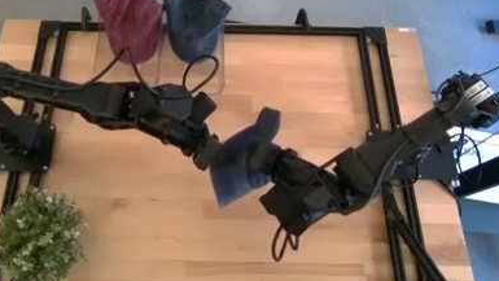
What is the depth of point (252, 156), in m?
0.69
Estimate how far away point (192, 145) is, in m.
0.75
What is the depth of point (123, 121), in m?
0.68
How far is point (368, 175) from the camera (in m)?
0.62
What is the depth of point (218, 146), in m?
0.69
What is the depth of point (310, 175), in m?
0.69
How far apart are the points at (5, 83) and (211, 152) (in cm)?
34.8
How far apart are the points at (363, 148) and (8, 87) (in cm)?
56.2
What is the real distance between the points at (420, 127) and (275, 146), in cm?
22.3
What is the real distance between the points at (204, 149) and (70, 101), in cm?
23.3
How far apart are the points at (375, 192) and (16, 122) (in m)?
0.71
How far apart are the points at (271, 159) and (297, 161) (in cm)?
5.7
